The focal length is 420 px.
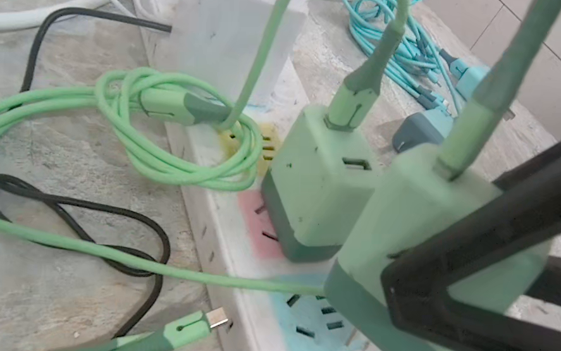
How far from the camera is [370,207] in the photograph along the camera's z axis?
0.346 ft

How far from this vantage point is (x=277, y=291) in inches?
6.34

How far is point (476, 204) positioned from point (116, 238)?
5.88 inches

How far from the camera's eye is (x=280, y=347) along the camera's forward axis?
14.6 centimetres

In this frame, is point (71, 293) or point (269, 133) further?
point (269, 133)

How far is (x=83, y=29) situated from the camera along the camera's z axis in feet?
0.88

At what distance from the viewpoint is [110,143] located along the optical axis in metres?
0.22

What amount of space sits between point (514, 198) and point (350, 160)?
3.38 inches

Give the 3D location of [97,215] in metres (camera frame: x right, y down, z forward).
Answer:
(-0.078, 0.018, 0.191)

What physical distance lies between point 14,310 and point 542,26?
175 mm

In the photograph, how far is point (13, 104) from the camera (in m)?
0.20

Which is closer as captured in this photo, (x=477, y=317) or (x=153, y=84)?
(x=477, y=317)

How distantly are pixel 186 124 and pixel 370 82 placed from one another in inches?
3.63

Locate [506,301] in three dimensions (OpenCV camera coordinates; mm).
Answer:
(50, 26, 87)

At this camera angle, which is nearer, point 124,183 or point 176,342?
point 176,342

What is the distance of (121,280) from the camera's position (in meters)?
0.17

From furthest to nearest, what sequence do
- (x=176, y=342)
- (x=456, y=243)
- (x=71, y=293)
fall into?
(x=71, y=293), (x=176, y=342), (x=456, y=243)

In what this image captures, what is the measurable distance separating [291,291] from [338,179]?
1.83 inches

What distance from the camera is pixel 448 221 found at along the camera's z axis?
91mm

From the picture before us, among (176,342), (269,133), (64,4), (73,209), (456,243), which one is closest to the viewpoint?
(456,243)

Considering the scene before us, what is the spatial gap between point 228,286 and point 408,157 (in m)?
0.09

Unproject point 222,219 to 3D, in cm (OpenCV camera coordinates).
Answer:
(-2.3, 1.8, 17.5)

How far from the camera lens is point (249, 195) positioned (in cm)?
18.9
